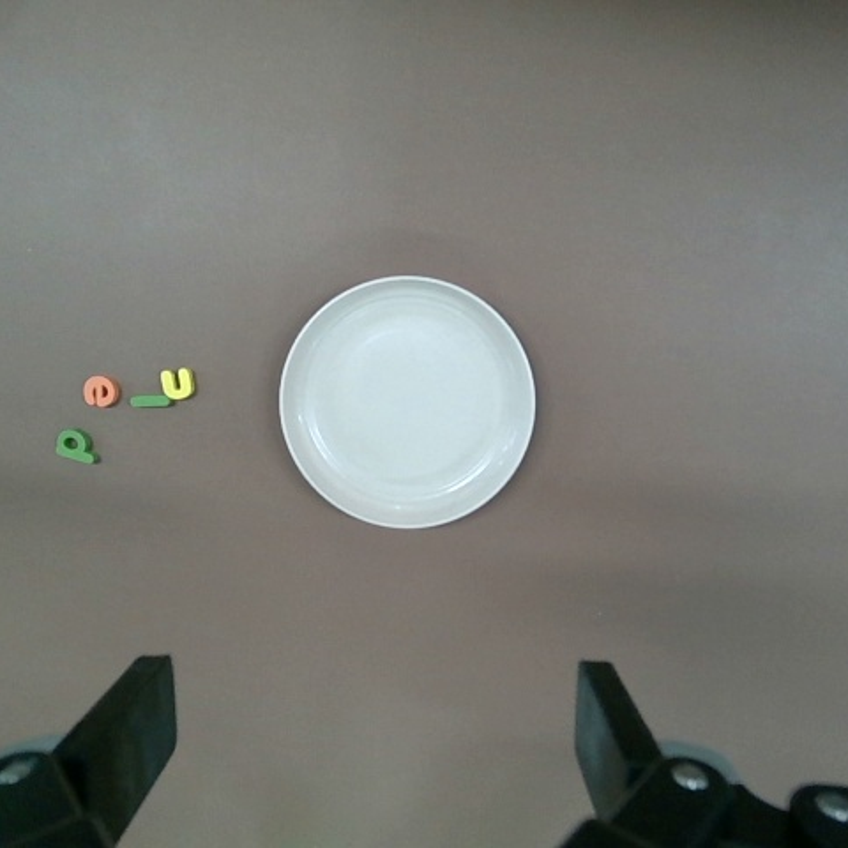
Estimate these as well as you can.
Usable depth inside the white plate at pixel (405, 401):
2.1 cm
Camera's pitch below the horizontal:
80°
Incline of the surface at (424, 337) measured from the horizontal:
2°
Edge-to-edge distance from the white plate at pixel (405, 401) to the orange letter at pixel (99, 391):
13.5 cm
